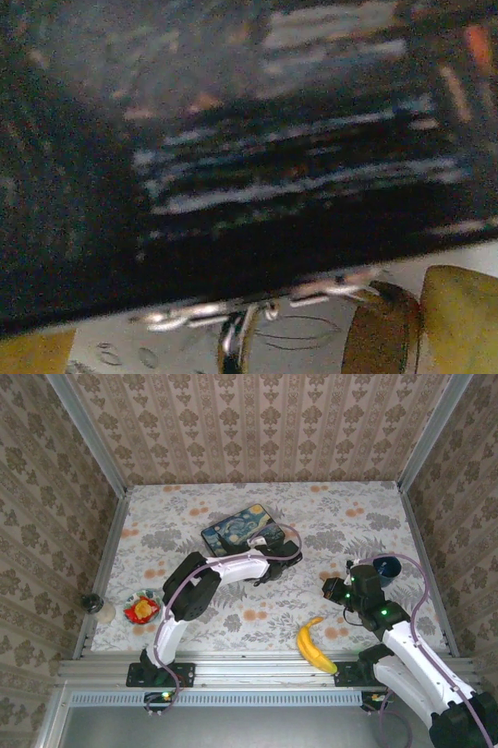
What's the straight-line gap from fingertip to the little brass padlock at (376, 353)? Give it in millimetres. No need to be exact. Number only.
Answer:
38
